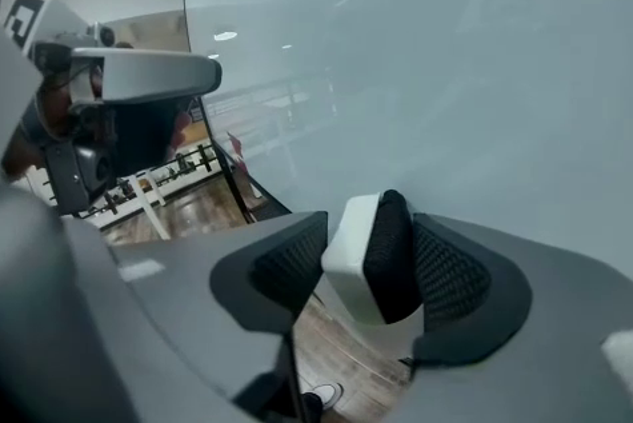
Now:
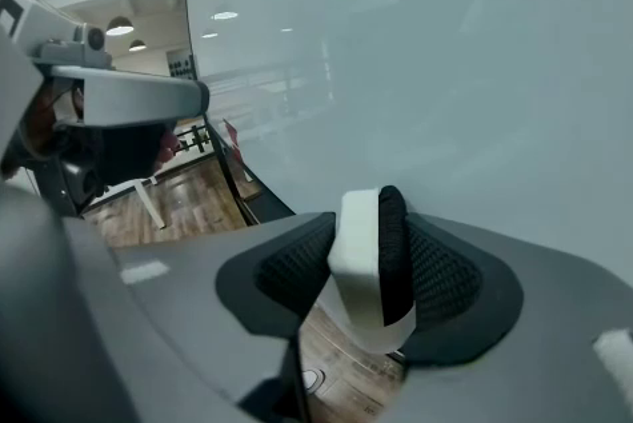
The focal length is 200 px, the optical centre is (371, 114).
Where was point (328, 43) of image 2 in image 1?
[327, 55]
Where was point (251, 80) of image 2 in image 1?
[254, 97]
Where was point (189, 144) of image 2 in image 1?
[197, 164]
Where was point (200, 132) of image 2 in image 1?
[206, 152]
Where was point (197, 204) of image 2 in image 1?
[207, 223]
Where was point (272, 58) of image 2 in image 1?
[274, 73]
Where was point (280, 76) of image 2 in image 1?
[283, 91]
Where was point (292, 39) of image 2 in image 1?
[292, 54]
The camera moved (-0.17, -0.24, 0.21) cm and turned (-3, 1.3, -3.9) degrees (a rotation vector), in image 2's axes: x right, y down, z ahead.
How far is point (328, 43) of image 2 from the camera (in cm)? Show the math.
In image 1: (327, 55)
Lens distortion: small
Without the rotation = (327, 55) rotated by (3, -1.3, 3.9) degrees = (326, 40)
Shift in y = 40 - 43 = -3 px, too small to triangulate
Estimated depth ≈ 13.4 cm
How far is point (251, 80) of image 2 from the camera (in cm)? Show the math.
In image 1: (254, 97)
Lens distortion: too large to triangulate
Estimated depth ≈ 25.0 cm
